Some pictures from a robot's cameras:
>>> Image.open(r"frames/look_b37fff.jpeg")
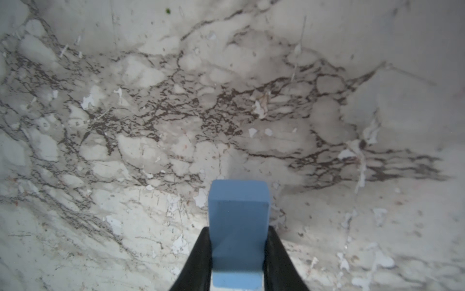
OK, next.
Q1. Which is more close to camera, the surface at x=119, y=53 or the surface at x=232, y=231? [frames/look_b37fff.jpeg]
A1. The surface at x=232, y=231

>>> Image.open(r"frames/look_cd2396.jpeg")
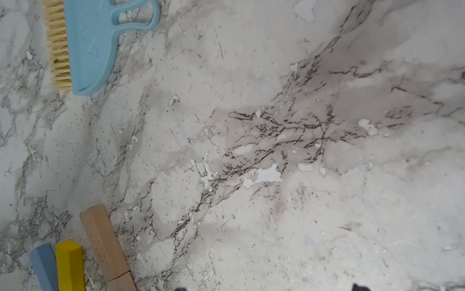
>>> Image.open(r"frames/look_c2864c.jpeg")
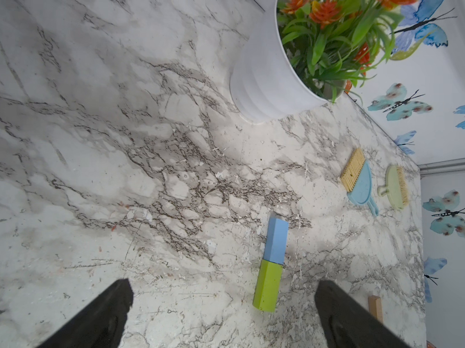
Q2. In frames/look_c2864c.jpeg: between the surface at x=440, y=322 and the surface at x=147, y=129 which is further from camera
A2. The surface at x=440, y=322

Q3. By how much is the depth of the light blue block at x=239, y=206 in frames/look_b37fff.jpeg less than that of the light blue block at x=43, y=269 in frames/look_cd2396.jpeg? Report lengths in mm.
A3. 279 mm

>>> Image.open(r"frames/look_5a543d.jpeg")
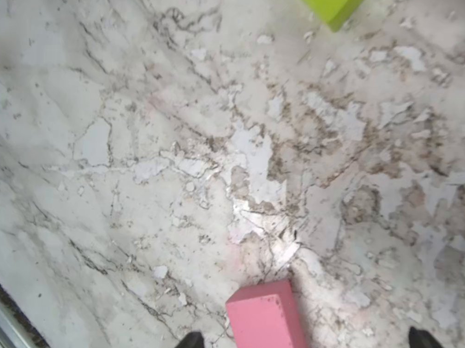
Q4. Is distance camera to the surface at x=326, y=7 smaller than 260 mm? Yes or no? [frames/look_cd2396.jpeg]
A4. Yes

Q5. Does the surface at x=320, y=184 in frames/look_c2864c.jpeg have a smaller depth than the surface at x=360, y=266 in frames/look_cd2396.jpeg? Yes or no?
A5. No

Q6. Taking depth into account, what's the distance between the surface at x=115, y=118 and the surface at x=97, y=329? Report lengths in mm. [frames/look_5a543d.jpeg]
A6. Around 119 mm

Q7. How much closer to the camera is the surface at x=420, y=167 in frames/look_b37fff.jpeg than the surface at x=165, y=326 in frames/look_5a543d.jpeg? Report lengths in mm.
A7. 110 mm

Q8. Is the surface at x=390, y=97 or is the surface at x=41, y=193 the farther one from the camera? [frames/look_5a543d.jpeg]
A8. The surface at x=41, y=193

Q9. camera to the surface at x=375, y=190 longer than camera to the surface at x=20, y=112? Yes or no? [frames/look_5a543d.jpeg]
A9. No

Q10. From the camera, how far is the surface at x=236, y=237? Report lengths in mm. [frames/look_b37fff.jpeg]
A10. Around 81 mm

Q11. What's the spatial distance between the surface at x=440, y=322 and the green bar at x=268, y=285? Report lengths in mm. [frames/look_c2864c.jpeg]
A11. Around 734 mm

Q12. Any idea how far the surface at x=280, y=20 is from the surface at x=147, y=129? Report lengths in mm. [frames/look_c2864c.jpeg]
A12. Around 178 mm

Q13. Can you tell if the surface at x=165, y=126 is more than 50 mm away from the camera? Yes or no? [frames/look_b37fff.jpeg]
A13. Yes

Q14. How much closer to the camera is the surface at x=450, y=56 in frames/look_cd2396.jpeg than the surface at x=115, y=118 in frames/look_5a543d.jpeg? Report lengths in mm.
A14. 63 mm

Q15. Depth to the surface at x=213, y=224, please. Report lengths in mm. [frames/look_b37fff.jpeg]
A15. Around 79 mm

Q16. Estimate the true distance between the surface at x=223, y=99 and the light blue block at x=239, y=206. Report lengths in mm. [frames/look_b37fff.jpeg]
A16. Around 54 mm

